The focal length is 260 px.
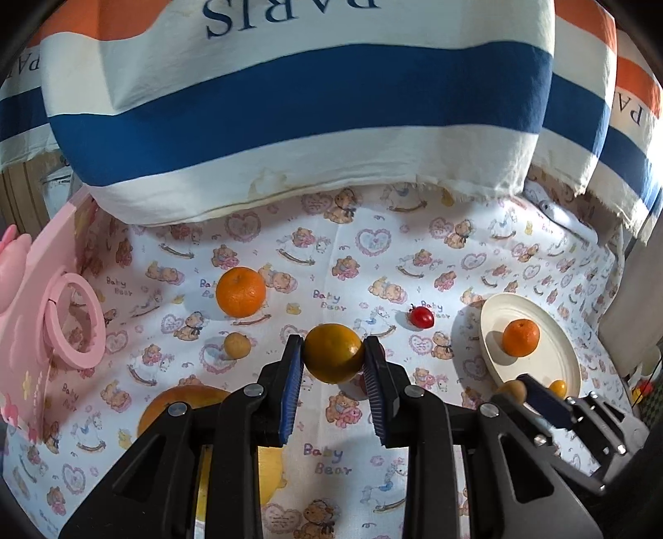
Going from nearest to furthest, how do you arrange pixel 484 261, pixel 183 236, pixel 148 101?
pixel 148 101, pixel 183 236, pixel 484 261

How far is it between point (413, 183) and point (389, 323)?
0.496ft

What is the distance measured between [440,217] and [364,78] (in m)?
0.158

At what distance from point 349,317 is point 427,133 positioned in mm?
191

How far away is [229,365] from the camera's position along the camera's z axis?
0.201 m

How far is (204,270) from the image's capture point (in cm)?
25.6

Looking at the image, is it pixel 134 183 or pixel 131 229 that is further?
pixel 131 229

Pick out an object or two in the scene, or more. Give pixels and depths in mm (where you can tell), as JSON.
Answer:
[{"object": "striped cloth printed PARIS", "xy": [290, 104], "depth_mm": 137}, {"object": "dark-orange round fruit", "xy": [333, 353], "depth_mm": 105}, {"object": "ring", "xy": [57, 331]}]

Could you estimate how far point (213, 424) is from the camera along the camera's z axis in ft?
0.208

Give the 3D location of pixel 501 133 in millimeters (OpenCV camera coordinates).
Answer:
(102, -86, 109)

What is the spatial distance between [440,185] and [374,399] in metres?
0.143

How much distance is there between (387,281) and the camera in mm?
295

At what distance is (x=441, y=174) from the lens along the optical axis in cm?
15.2

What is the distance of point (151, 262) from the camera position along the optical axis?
0.231m

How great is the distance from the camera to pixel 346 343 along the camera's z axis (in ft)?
0.352

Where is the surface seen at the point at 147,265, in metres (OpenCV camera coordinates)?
(-0.203, -0.013, 0.230)

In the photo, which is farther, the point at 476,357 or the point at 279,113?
the point at 476,357

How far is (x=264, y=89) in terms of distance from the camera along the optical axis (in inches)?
5.15
